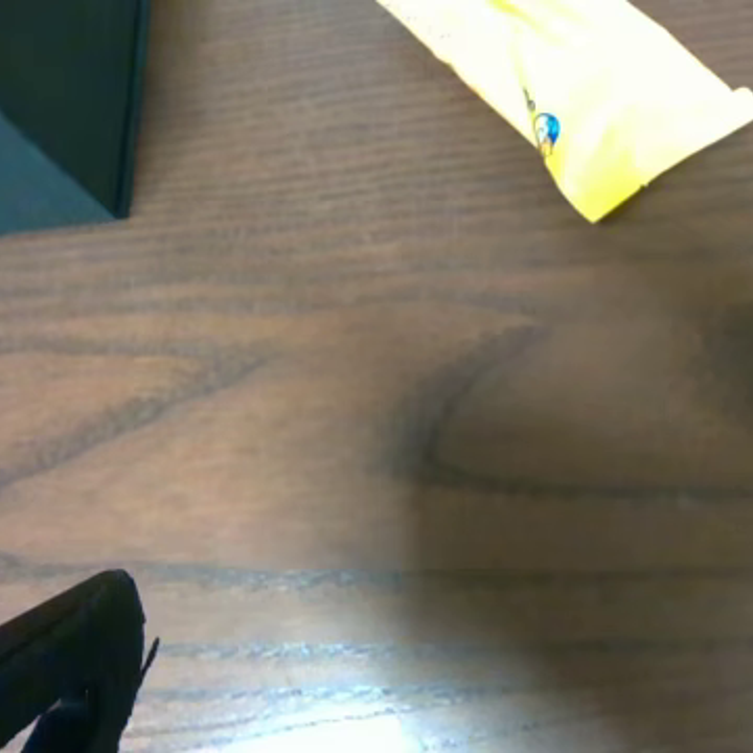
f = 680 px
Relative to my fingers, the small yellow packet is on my right.
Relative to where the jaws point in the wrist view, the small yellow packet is 69 millimeters up.
